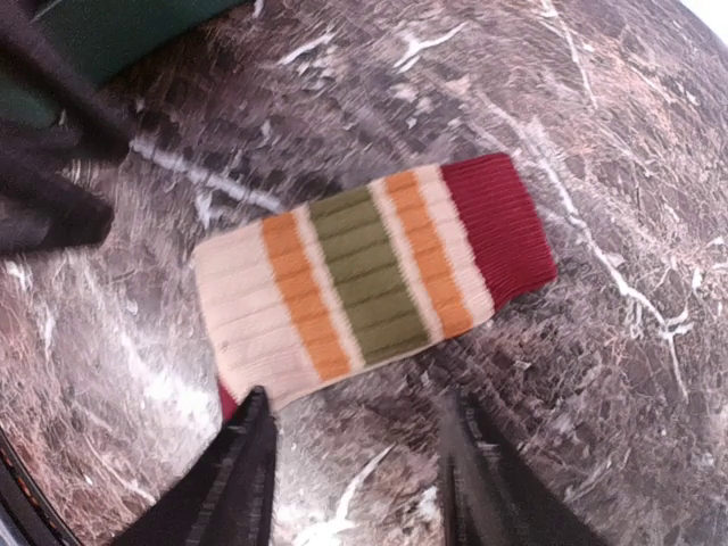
Q1. Would shifting the striped sock at <332, 289> to the left, in the camera's view, reduce its clearance from the dark red ribbed cuff at <494, 204>?
A: no
B: yes
A1. A

Q2. Which side of the striped sock at <332, 289>, left or right in the camera view, faces away from the dark red ribbed cuff at <494, 204>?
A: left
B: right
A2. A

